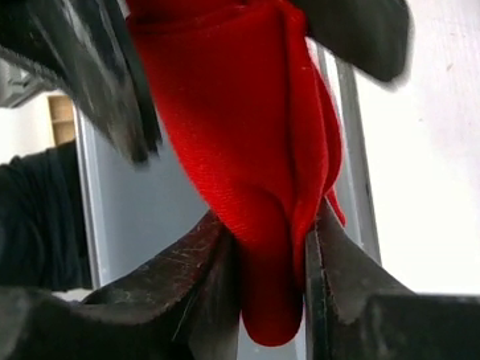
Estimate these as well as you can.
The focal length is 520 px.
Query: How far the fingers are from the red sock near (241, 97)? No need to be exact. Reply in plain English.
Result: About 2 inches.
